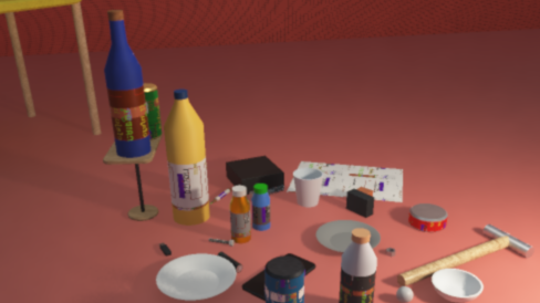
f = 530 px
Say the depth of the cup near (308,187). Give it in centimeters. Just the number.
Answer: 127.6
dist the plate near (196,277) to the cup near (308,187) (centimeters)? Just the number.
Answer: 38.1
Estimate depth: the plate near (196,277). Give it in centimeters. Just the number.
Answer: 102.7
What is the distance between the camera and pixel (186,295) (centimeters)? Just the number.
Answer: 96.7
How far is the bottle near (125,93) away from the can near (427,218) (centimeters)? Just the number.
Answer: 70.9
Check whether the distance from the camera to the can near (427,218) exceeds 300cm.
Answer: no
